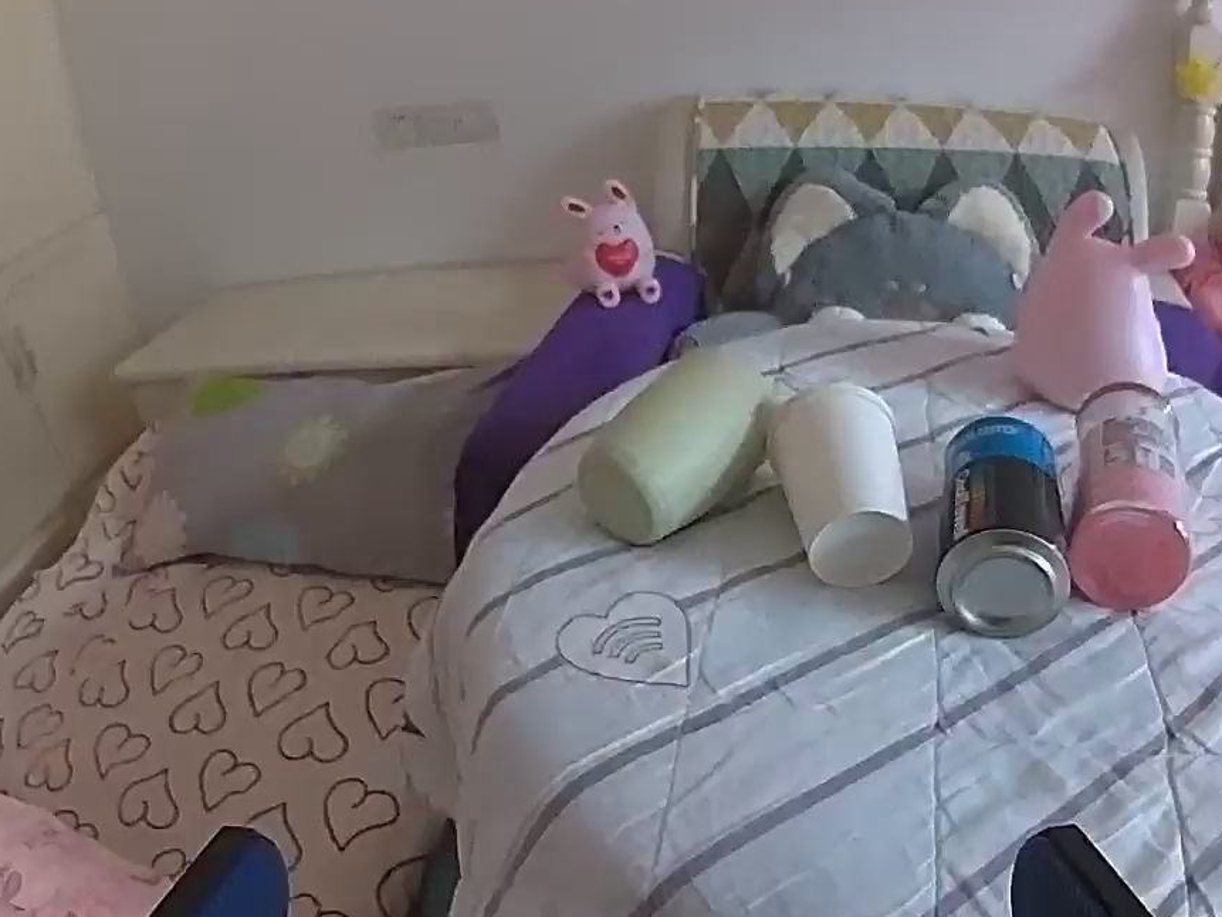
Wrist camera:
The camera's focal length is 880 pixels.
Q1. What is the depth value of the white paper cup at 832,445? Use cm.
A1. 43.4

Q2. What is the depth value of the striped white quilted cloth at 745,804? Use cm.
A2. 34.0

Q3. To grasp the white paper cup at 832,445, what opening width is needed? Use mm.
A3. 59

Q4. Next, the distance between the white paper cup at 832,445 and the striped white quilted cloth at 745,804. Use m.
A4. 0.192

